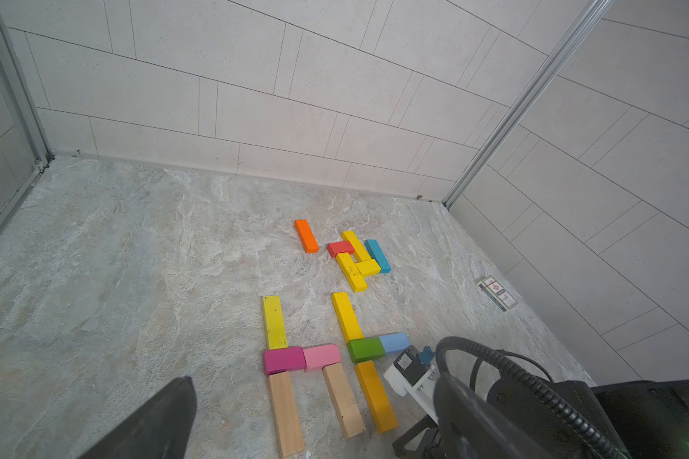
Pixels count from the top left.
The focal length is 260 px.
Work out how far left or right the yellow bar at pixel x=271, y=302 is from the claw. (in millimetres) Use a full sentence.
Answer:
Laterally, the yellow bar at pixel x=271, y=302 lies away from the gripper tips by 75 millimetres to the left.
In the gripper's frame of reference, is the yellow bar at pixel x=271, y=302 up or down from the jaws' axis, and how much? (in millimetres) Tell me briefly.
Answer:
Move the gripper 196 millimetres down.
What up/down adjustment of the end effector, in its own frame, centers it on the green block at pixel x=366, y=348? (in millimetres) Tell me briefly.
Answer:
Go 260 millimetres down.
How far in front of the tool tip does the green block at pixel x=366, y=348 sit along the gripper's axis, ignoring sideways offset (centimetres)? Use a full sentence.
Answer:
Depth-wise, along the approach, the green block at pixel x=366, y=348 lies in front of the fingers by 24.4 centimetres.
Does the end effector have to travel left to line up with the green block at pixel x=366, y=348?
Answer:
no
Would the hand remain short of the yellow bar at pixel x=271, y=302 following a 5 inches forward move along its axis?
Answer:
yes
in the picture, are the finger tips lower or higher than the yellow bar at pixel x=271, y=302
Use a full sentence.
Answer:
The finger tips are lower in the picture.
